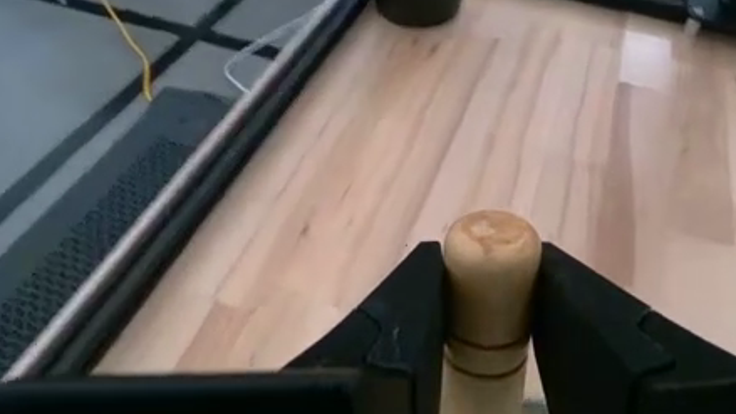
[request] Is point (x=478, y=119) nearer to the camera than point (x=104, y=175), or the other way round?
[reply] point (x=478, y=119)
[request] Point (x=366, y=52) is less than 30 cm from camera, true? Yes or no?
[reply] no
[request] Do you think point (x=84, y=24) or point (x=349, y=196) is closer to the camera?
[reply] point (x=349, y=196)
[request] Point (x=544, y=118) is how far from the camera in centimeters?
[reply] roughly 42.2 cm
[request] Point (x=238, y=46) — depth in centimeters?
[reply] roughly 188.9 cm
